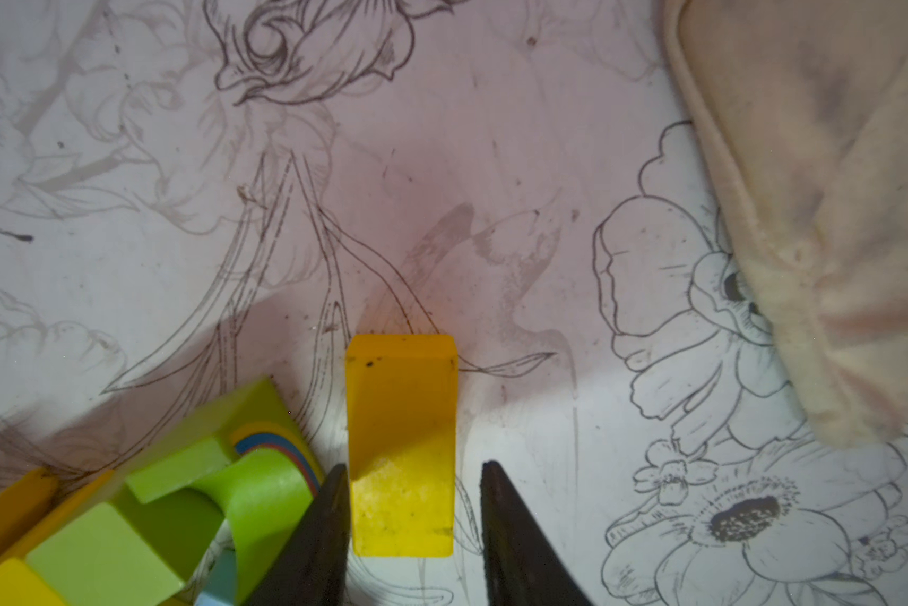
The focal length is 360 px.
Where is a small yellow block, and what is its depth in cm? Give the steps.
Location: (400, 410)
Edge pixels: (348, 446), (455, 446)
Apparent size = 455 - 348 = 107 px
Physical size ≈ 2.8 cm
Distance from the camera = focal length × physical size / apparent size = 360 × 2.8 / 107 = 9.4 cm
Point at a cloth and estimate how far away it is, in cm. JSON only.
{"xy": [824, 189], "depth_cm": 8.8}
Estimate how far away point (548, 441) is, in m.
0.116
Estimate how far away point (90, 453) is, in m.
0.118
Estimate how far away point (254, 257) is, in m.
0.106
